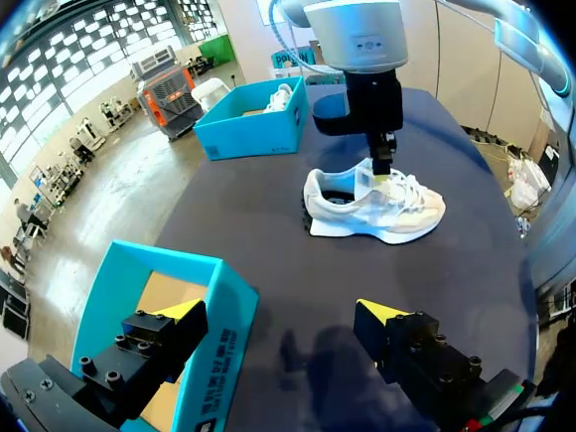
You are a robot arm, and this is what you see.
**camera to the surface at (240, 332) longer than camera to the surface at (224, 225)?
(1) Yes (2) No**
(2) No

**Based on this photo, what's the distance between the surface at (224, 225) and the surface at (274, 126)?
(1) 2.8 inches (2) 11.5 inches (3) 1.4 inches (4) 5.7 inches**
(2) 11.5 inches

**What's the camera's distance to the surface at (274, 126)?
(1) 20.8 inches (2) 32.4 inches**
(1) 20.8 inches

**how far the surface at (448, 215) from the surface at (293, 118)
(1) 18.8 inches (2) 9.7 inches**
(1) 18.8 inches

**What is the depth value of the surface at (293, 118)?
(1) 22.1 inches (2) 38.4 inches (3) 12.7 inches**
(1) 22.1 inches

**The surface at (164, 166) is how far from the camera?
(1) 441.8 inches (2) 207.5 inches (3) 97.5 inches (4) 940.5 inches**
(3) 97.5 inches

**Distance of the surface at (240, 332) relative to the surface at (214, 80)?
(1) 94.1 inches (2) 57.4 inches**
(1) 94.1 inches

